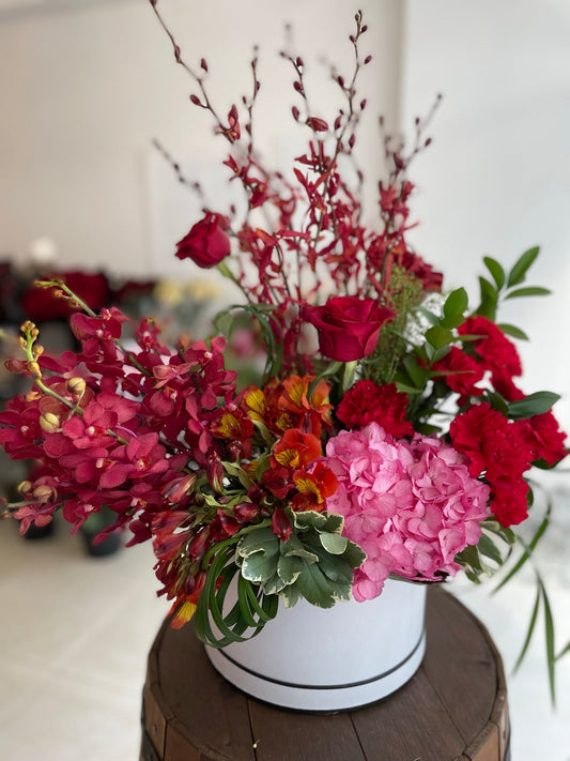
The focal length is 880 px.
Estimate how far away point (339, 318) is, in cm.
65.6
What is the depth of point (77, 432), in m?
0.607
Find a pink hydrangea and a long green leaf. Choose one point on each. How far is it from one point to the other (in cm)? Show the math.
Pink hydrangea: pixel (403, 504), depth ≈ 66.4 cm
Long green leaf: pixel (549, 642), depth ≈ 79.1 cm
Gap across the image ≈ 20.5 cm
Depth gap = 79.1 - 66.4 = 12.7 cm
Distance = √(gap across the image² + depth gap²) = √(20.5² + 12.7²) = 24.1 cm
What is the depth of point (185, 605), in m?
0.656
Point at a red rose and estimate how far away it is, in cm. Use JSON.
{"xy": [348, 326], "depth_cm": 65.2}
